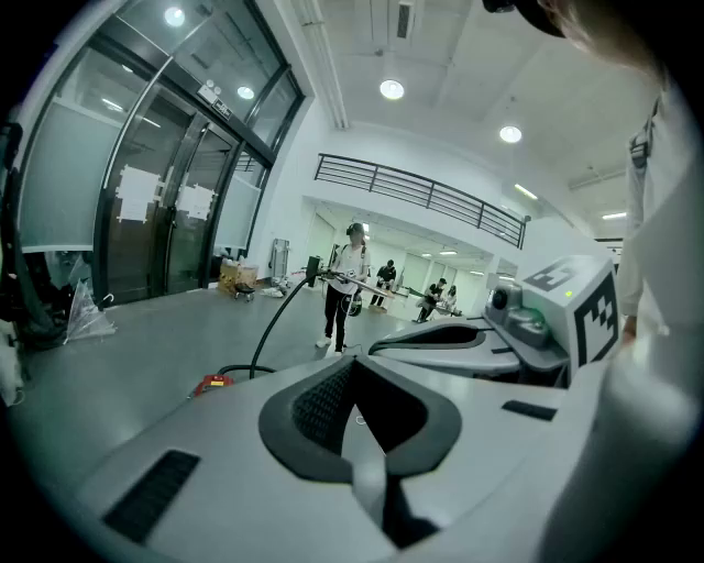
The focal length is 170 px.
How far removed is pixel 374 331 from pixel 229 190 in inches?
140.29

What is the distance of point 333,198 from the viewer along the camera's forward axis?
4.045 m

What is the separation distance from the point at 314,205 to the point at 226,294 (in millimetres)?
3776

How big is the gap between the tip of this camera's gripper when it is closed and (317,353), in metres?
1.989

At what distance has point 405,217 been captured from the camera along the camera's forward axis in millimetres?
4016

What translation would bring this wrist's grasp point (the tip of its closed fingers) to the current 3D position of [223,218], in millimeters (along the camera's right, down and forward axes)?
(-2194, -1070, 2190)

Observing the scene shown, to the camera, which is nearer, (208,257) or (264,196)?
(208,257)

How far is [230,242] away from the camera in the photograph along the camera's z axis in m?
2.644

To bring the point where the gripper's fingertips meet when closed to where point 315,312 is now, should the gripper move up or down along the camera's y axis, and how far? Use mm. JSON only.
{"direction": "down", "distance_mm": 601}

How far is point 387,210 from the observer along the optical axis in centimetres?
401.3

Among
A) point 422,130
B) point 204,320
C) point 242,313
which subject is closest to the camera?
point 204,320

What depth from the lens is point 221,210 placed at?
2.125m

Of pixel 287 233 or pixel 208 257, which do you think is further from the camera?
pixel 287 233

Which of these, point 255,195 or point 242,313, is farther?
point 255,195

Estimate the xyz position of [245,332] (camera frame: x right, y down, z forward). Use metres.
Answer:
(-1.276, 0.645, 1.721)

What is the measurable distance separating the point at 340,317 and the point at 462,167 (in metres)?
5.223

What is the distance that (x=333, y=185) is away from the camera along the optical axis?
4011mm

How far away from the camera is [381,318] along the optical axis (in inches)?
153.85

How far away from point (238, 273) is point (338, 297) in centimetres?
180.7

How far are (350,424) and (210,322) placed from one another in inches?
73.54

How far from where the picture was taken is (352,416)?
1.124m

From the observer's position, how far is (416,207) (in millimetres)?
3974

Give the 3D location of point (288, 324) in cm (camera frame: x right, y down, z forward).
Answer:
(-95.2, 68.7, 230.7)

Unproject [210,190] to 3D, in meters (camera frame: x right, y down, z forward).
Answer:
(-2.099, -1.291, 1.826)

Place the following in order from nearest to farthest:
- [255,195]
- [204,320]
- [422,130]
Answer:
1. [204,320]
2. [255,195]
3. [422,130]

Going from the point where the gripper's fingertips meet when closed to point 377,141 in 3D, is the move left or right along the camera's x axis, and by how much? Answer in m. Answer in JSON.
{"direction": "right", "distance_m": 0.672}

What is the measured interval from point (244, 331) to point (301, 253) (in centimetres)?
396.0
